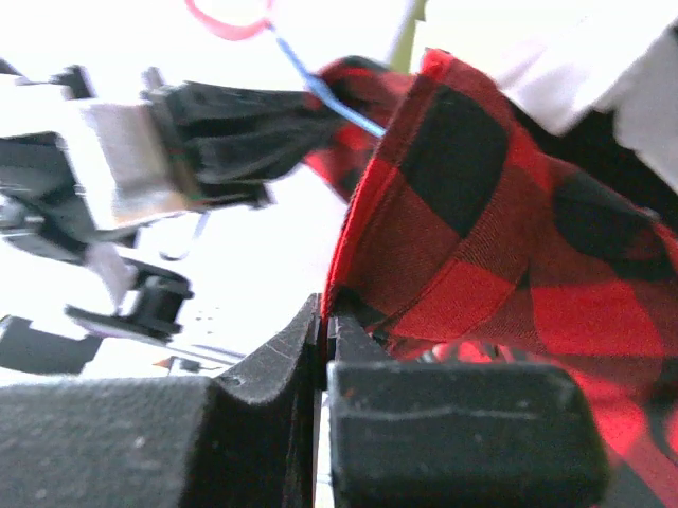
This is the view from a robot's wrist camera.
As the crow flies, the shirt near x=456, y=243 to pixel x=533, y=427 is 5 in.
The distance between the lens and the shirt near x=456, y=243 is 6 in.
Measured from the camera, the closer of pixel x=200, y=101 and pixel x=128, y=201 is pixel x=128, y=201.
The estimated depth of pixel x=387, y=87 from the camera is 10 in.
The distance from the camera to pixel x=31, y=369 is 35 in.
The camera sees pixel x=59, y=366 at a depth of 36 in.
